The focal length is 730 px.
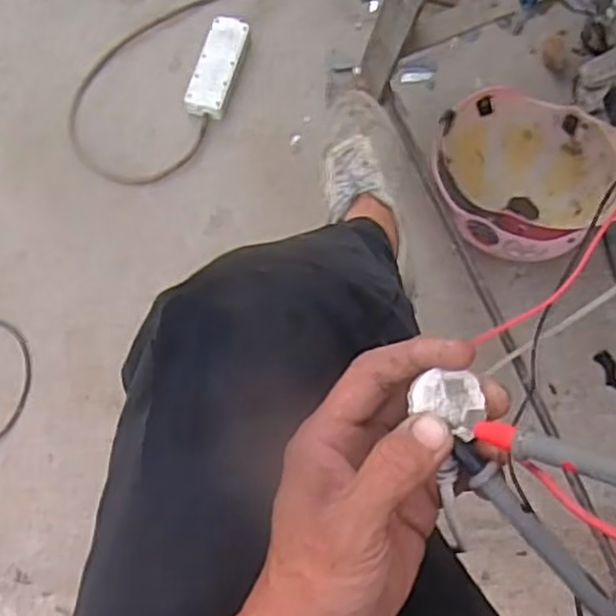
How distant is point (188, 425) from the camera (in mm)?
363

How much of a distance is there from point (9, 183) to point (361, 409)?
39.49 inches

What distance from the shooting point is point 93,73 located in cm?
124.3

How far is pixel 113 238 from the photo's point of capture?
3.686 feet

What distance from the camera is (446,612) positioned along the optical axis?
0.41 metres

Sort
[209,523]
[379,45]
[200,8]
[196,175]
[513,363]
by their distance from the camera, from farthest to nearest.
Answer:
[200,8]
[196,175]
[379,45]
[513,363]
[209,523]

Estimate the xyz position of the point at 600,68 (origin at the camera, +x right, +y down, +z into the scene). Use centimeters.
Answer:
(47.5, -38.9, 120.6)

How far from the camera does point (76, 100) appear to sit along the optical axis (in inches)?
47.94

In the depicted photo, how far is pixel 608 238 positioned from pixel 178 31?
793 mm

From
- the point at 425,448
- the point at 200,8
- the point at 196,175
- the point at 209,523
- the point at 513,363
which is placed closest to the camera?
the point at 425,448

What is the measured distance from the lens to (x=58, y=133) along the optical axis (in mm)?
1193

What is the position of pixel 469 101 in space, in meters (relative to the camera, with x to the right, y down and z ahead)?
(0.235, -0.300, 1.080)

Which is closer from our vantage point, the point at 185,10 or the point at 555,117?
the point at 555,117

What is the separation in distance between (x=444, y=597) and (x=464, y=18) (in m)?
0.85

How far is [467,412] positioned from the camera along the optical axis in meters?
0.33

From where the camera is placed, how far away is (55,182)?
3.801 ft

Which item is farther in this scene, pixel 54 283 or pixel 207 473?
pixel 54 283

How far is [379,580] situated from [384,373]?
9.0 centimetres

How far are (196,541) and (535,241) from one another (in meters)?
0.74

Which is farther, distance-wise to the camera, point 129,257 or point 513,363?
point 129,257

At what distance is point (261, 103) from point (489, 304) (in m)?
0.53

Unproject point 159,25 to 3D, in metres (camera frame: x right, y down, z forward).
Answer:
(-0.258, -0.491, 1.292)

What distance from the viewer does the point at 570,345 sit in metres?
1.07
